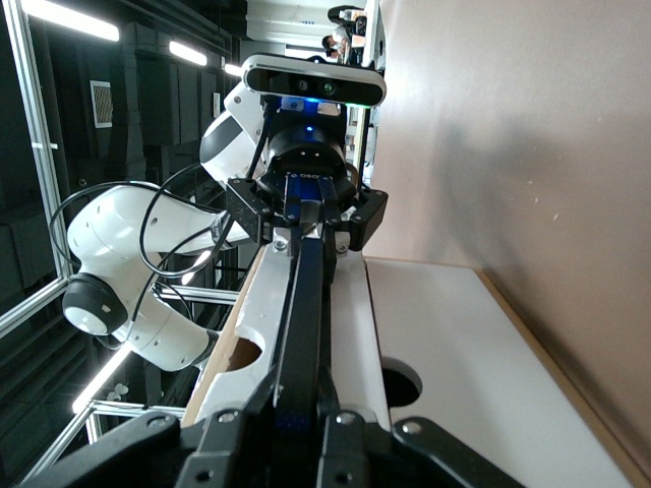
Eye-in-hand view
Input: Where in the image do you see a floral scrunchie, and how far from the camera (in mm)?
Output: not visible
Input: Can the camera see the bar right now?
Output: yes
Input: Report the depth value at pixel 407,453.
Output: around 103 millimeters
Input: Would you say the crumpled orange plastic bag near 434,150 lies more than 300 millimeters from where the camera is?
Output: not in view
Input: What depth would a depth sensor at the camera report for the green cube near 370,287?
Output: not in the image
